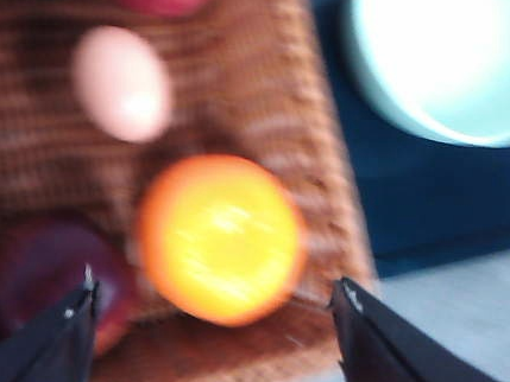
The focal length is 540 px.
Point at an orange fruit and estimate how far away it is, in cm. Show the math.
Pixel: (221, 231)
Opposite edges: (221, 156), (221, 324)
Apparent size = 324 - 156 = 168 px
Physical size ≈ 7.8 cm
Distance from the camera = focal length · physical size / apparent size = 540 · 7.8 / 168 = 25.1 cm
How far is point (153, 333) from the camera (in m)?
0.27
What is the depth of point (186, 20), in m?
0.32
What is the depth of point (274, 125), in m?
0.29
